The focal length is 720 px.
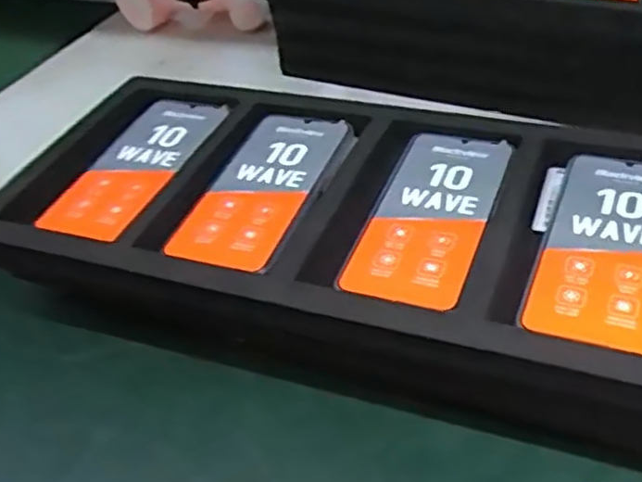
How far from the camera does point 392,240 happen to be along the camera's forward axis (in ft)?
1.50

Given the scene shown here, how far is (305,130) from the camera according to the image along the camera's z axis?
567 millimetres

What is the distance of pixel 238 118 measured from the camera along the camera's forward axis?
0.59 metres

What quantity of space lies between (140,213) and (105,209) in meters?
0.04

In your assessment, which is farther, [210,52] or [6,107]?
[210,52]

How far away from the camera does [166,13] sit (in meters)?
0.85

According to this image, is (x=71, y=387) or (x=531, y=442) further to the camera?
(x=71, y=387)

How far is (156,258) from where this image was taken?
460mm

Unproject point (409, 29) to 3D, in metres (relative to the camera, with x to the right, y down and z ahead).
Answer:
(0.078, -0.186, 0.625)

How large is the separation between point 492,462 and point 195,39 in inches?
25.81

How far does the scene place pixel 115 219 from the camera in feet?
1.65

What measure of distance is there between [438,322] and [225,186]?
204 millimetres

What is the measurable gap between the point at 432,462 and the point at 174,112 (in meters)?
0.36

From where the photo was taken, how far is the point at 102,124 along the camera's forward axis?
60.2cm

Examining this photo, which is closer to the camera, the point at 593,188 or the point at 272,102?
the point at 593,188

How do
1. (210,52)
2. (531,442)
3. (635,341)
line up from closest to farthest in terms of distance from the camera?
1. (635,341)
2. (531,442)
3. (210,52)

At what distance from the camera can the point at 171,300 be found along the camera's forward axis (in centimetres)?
46.2

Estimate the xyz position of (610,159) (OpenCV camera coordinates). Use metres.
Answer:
(0.201, -0.056, 0.487)

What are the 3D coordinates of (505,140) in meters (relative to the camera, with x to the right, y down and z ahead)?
(0.135, -0.074, 0.518)

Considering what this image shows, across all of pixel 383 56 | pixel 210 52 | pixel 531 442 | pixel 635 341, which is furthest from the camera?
pixel 210 52

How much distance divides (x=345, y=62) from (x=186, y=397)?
1.224 ft

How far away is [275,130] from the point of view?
57.0 centimetres

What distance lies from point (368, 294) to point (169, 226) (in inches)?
6.02
